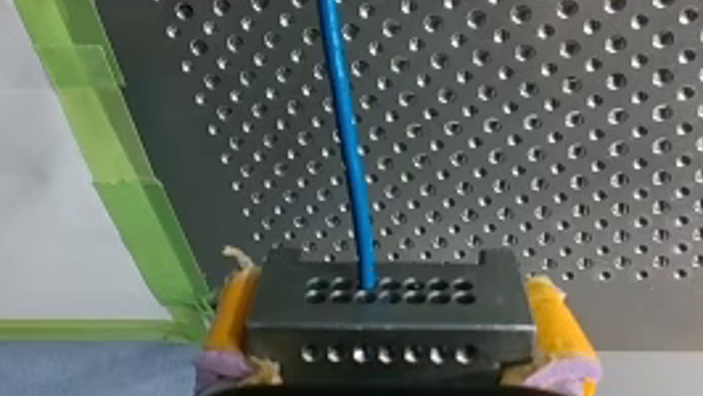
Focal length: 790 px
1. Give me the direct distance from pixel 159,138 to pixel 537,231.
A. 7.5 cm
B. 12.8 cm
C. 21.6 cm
C. 21.6 cm
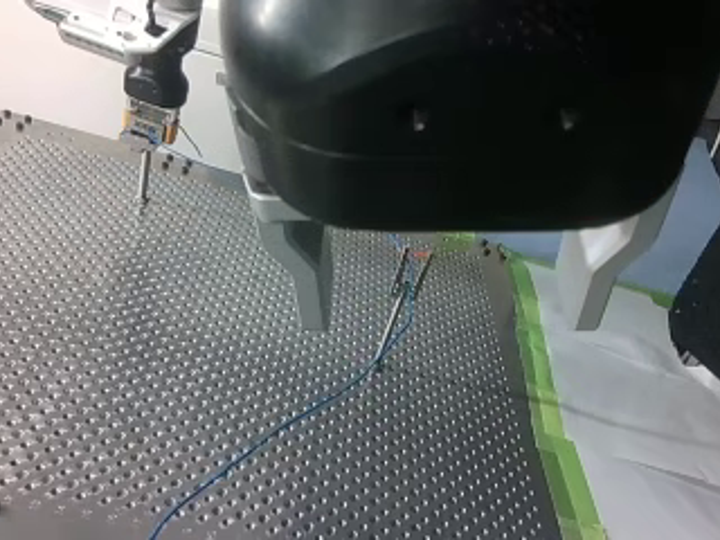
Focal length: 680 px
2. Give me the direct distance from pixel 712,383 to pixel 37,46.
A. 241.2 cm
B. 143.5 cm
B. 143.5 cm
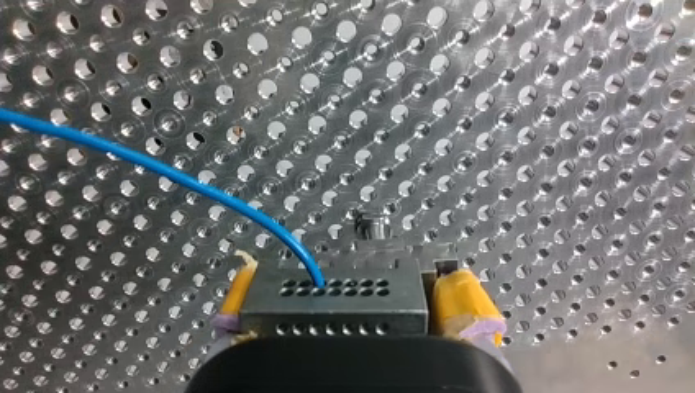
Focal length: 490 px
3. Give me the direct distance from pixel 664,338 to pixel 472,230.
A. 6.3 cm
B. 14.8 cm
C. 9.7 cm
B. 14.8 cm
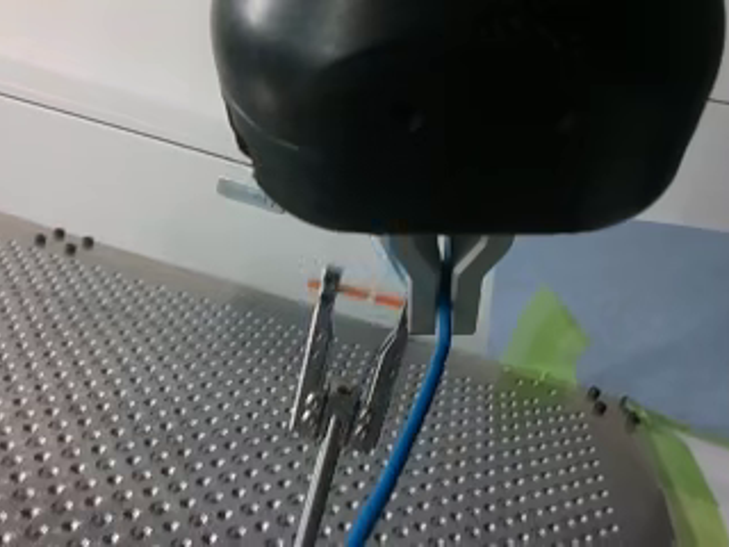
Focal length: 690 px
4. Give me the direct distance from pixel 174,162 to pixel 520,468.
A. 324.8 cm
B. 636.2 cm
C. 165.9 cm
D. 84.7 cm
D. 84.7 cm
